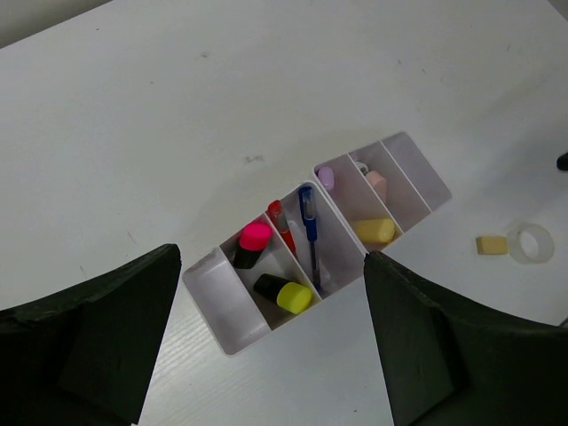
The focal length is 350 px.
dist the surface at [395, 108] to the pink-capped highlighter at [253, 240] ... 29.9 cm
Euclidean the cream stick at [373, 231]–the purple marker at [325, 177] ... 6.6 cm
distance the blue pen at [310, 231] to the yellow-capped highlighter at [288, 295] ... 6.5 cm
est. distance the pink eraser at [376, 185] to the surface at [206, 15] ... 35.5 cm
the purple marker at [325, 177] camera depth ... 31.8 cm
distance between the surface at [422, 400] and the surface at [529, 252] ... 45.7 cm
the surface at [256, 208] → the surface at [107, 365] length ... 34.2 cm
